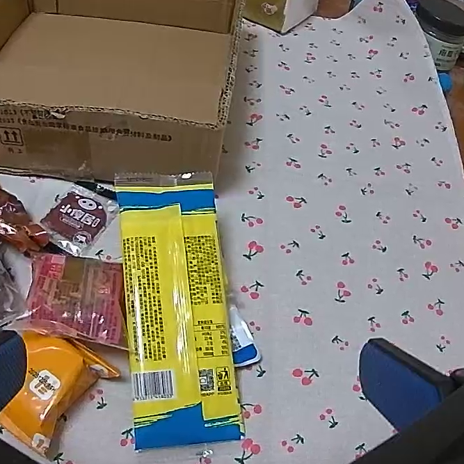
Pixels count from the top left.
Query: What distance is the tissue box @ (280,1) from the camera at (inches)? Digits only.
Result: 21.9
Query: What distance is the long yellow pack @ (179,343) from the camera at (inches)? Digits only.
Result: 12.3
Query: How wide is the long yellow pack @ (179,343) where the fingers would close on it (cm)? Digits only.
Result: 6.3
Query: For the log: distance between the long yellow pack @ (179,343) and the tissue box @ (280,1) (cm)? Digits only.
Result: 42.2
